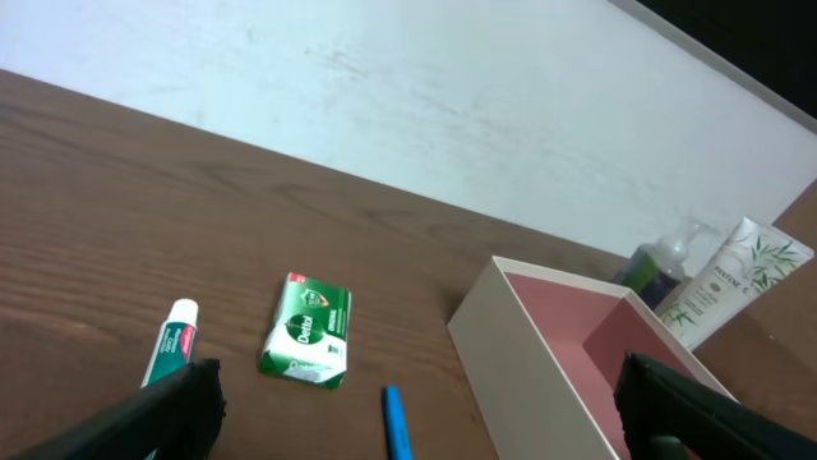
How much does the wrist need to advance for the fingertips to be even with the green soap packet (cm)?
=> 14.9
I'm aiming for the green soap packet: left or right from here?
=> left
